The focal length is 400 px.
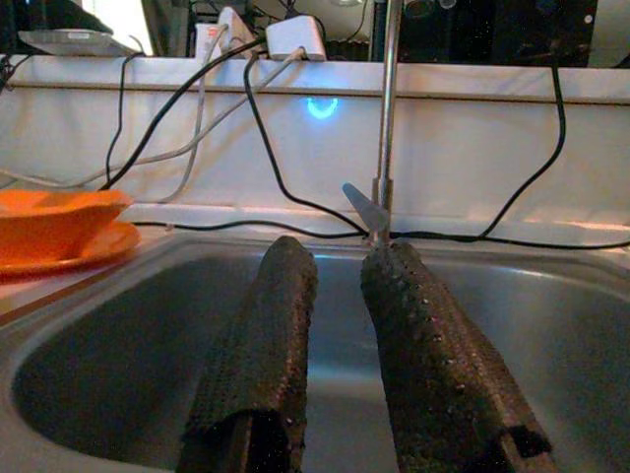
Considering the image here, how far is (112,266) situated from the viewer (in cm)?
37.4

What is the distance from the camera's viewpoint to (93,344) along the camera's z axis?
28.6cm

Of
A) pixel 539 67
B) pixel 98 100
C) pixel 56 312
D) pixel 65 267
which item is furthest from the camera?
pixel 98 100

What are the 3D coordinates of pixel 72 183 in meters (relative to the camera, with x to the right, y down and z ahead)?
(-0.343, -0.066, 0.559)

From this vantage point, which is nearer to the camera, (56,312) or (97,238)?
(56,312)

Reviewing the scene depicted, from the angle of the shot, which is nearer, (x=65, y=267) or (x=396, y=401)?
(x=396, y=401)

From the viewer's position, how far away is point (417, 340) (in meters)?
0.07

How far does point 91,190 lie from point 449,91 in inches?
19.83

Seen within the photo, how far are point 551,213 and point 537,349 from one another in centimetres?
20.8

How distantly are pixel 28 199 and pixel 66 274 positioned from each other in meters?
0.16

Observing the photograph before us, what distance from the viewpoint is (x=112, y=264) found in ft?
1.25

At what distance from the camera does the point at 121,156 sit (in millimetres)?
554

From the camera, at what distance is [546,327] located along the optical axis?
41.7cm

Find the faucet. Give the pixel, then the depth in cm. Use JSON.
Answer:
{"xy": [387, 108], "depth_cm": 46.8}

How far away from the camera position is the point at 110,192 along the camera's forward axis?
1.476ft

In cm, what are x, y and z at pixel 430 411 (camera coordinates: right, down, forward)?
(1.9, 2.9, 6.2)

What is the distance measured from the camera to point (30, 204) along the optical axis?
1.430ft

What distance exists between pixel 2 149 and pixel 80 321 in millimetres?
459
